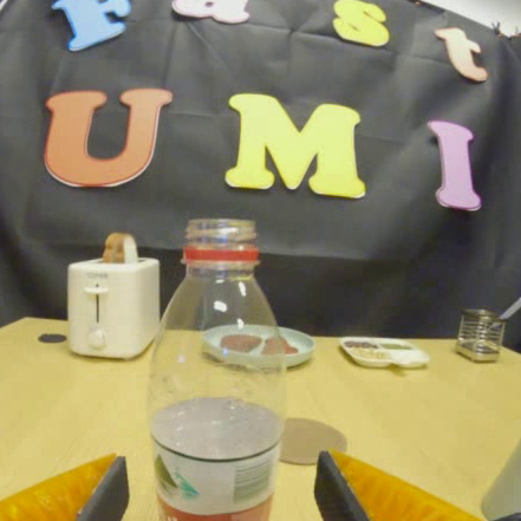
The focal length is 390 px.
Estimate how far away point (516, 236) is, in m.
0.922
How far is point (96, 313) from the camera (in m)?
0.569
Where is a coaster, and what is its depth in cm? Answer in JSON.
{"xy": [308, 436], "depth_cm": 37.1}
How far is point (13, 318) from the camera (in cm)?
86.0
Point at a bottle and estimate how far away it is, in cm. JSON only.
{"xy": [214, 381], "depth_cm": 15.0}
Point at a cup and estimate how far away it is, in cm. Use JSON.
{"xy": [481, 327], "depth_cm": 66.0}
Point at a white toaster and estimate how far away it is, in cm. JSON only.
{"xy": [114, 286], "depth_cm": 56.0}
